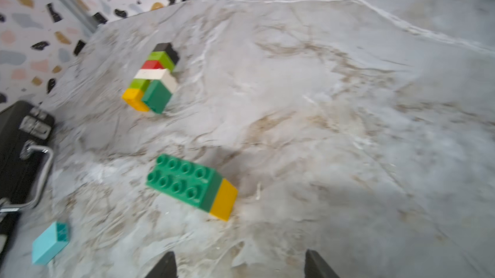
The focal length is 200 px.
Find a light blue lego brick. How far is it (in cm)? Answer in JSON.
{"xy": [49, 243], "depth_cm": 25.1}
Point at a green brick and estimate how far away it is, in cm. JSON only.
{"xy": [186, 180], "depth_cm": 16.7}
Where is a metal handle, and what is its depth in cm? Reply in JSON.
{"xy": [29, 146], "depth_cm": 34.9}
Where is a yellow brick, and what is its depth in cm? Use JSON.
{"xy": [221, 209], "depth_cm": 18.4}
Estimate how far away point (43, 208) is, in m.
0.311
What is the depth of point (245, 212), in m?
0.197
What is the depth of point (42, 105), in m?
0.495
